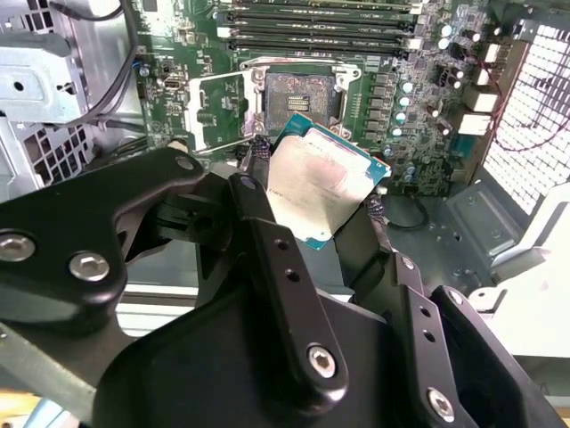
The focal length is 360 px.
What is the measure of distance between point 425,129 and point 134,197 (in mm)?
304

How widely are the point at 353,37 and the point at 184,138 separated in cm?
17.4

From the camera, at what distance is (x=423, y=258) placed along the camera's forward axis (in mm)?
293

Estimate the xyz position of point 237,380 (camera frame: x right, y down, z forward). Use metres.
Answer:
(-0.008, 0.029, 0.060)

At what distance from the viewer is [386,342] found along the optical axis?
8.5 cm

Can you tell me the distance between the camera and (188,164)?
0.348 feet

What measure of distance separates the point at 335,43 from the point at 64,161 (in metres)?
0.26

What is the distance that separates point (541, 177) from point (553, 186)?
0.097 feet

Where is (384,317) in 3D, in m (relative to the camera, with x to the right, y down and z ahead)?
(0.028, 0.029, 0.098)

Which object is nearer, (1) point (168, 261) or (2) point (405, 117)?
(1) point (168, 261)

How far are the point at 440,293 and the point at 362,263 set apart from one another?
3.0cm

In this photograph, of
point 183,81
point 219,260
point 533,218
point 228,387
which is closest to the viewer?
point 228,387

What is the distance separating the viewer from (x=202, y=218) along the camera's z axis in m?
0.11

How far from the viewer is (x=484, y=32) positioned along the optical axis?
0.28m

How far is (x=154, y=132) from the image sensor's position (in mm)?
335

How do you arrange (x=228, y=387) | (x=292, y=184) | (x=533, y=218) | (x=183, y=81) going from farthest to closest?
(x=183, y=81) > (x=533, y=218) > (x=292, y=184) > (x=228, y=387)

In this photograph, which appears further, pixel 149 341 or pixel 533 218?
pixel 533 218

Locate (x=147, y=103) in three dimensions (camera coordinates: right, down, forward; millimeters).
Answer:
(-123, -98, 319)

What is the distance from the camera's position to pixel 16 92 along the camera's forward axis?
0.23m

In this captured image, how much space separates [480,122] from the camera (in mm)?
291

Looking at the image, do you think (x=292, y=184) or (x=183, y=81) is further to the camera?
(x=183, y=81)

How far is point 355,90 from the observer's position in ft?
1.01

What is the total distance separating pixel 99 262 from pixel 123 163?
3.6 centimetres
